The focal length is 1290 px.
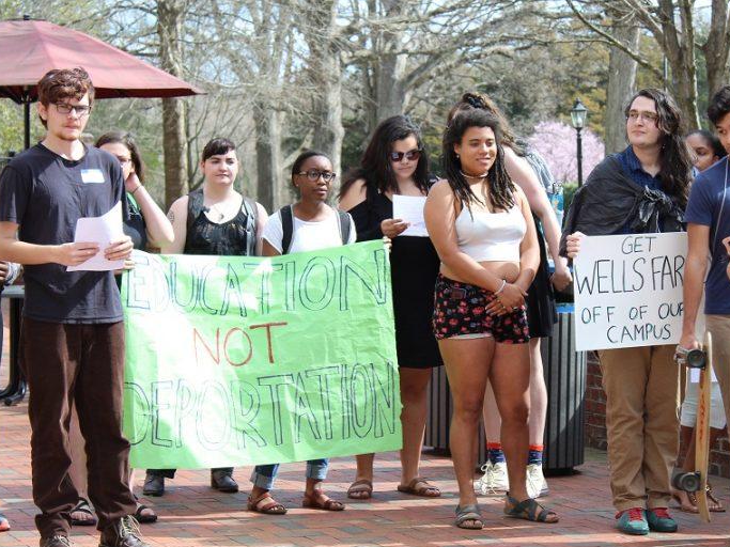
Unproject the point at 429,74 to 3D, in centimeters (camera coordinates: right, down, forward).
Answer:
(167, -518, 3348)

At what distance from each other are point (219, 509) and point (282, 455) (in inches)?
21.8

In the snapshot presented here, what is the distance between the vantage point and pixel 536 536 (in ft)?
21.3

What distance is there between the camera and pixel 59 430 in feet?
18.8

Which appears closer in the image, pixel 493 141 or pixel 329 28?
pixel 493 141

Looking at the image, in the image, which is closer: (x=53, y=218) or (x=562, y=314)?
(x=53, y=218)

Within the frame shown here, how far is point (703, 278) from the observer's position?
6476mm

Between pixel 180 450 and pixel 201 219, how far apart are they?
1310mm

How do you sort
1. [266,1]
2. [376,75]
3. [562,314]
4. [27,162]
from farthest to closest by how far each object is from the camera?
[376,75] → [266,1] → [562,314] → [27,162]

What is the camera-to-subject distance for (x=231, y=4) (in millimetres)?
22909

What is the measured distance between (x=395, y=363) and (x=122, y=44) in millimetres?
16970

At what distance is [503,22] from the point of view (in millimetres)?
25114

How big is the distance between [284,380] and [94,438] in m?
1.36

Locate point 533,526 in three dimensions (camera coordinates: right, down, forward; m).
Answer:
(0.89, 1.33, 6.73)

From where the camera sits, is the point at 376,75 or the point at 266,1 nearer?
the point at 266,1

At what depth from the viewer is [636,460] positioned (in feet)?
21.6

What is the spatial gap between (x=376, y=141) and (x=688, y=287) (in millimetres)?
1916

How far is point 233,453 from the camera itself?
6775mm

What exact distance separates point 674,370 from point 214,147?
2771 millimetres

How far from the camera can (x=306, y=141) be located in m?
45.4

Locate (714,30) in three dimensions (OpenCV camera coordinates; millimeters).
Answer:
(4269, -2970, 15717)

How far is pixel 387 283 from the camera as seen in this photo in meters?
7.15

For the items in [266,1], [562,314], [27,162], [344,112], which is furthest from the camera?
[344,112]
